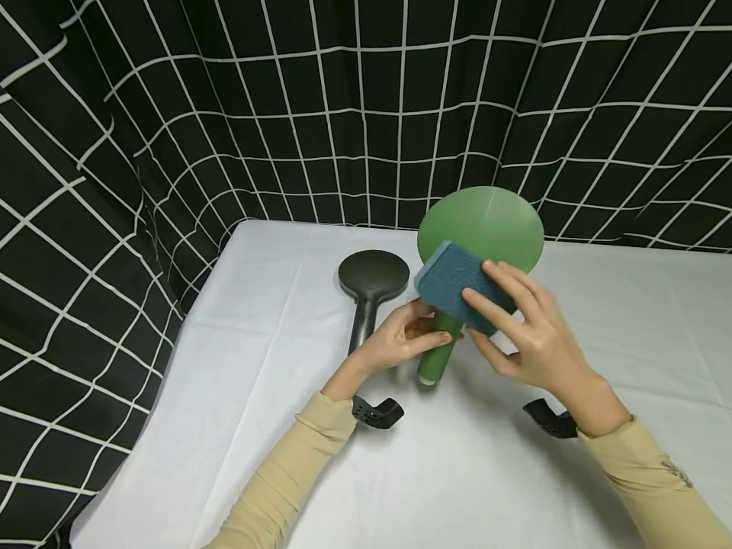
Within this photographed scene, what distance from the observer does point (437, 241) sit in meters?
0.415

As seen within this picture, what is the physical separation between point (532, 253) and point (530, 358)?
4.84 inches

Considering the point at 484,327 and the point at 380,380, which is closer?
the point at 484,327

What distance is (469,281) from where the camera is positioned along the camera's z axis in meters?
0.373

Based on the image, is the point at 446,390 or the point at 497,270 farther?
the point at 446,390

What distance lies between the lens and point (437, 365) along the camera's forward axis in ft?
1.478

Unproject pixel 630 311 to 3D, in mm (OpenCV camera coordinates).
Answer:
(393, 61, 581)

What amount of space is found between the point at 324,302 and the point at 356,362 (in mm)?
208

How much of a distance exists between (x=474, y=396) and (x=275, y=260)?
402 mm

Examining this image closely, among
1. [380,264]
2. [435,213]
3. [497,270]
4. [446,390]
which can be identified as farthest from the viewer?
[380,264]

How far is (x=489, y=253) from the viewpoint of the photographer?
1.326 feet

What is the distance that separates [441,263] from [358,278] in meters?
0.252

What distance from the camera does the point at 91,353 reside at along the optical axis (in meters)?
0.361

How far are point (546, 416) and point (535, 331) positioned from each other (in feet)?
0.442

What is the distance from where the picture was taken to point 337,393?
404 millimetres

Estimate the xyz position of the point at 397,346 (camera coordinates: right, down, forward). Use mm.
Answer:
(35, 88, 406)

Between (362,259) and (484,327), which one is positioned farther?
(362,259)

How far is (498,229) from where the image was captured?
1.315ft

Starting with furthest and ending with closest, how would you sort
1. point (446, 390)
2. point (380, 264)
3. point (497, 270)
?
point (380, 264) → point (446, 390) → point (497, 270)

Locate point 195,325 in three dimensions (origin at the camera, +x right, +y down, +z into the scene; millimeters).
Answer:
(-273, 90, 560)

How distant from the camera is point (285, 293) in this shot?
2.001 ft

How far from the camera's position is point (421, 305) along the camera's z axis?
0.438m

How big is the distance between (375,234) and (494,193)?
12.56 inches
